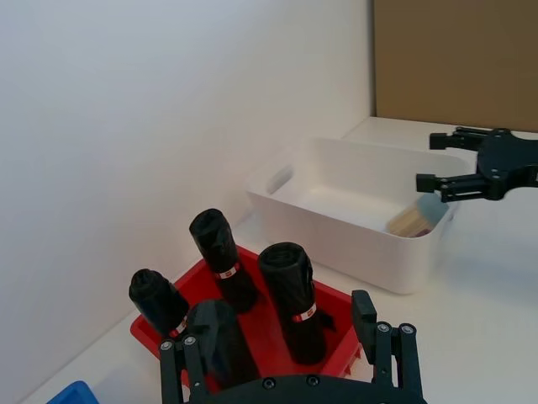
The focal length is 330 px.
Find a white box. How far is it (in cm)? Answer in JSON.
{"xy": [336, 227], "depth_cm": 42.7}
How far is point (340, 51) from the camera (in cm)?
75.7
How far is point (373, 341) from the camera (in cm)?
15.5
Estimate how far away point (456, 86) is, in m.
0.748
